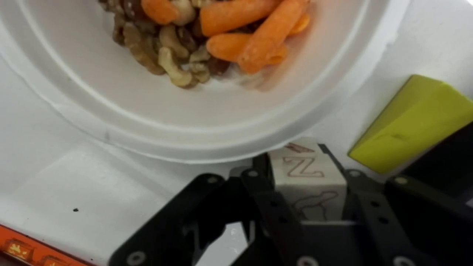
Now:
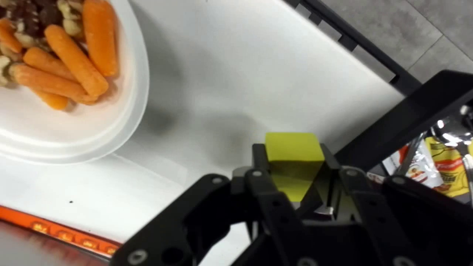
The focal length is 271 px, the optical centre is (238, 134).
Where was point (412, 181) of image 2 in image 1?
on the gripper
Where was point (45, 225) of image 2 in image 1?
[27, 246]
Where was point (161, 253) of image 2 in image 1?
on the gripper
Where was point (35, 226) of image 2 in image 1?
[11, 247]
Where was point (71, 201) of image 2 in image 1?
[75, 210]
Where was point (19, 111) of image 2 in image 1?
[50, 23]
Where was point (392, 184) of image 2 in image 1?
on the gripper
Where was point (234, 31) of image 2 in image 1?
out of view
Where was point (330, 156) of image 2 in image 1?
on the gripper
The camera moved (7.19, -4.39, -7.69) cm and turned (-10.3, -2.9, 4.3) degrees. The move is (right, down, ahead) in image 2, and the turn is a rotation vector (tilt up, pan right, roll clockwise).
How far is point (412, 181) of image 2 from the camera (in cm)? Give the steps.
Same point in image 1: it moves with the camera, so can't triangulate
Depth by eye ≈ 12.0 cm
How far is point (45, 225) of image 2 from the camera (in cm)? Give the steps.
Same point in image 1: (27, 246)
Lens distortion: small
With the camera's turn undone = (27, 246) rotated by (10.3, 2.9, -4.3) degrees = (66, 203)
Shift in y = 203 − 225 = -22 px
Pixels from centre = 203 − 134 = 69 px
Depth = (focal length × move down − pixels from centre × move ahead) / shift = (271 × (-4.39) − 69 × (-7.69)) / (-22) = (-1189.69 − (-530.61)) / (-22) = -659.08 / (-22) = 30.0 cm
